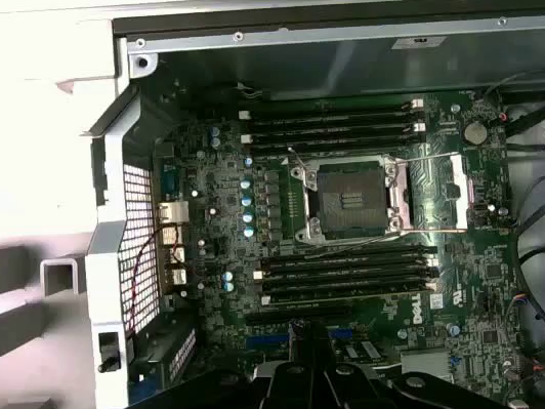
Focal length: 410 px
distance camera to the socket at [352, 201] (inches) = 13.9
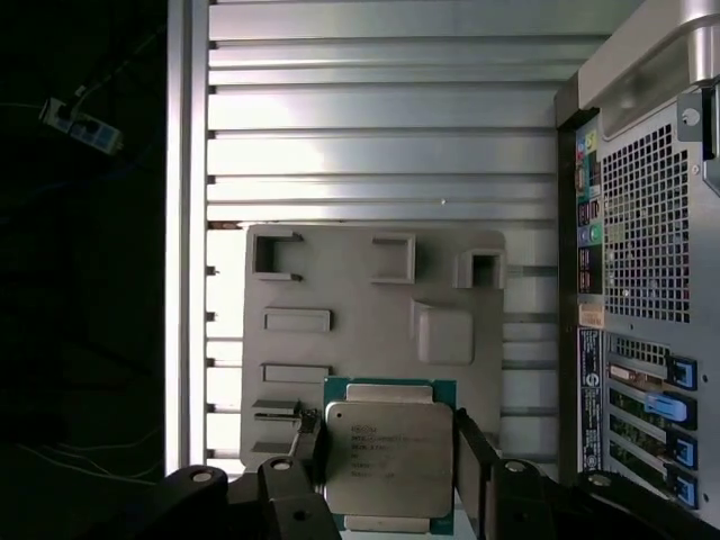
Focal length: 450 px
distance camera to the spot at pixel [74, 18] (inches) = 48.3
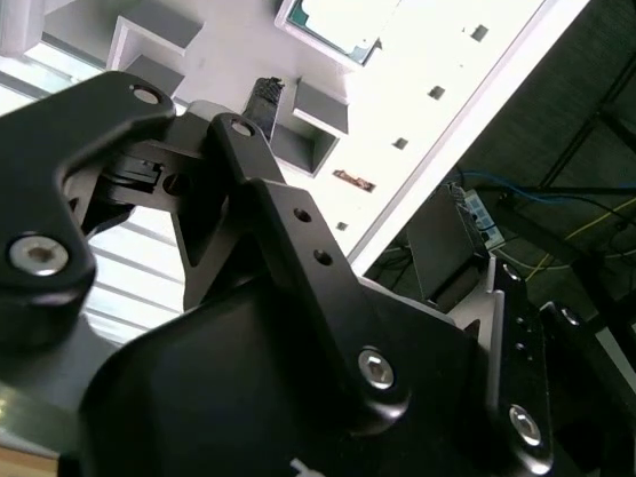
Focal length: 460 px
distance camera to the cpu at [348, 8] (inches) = 9.0
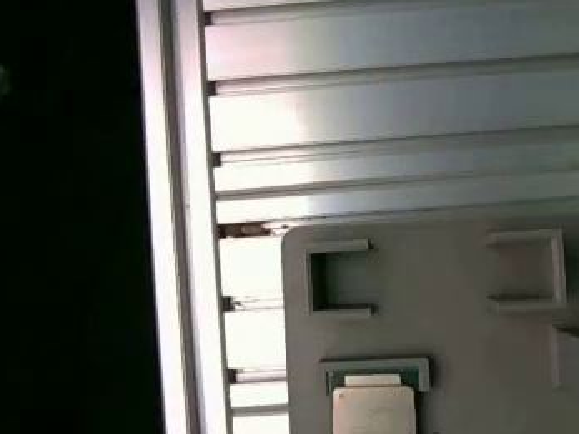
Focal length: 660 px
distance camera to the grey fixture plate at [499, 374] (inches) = 13.3
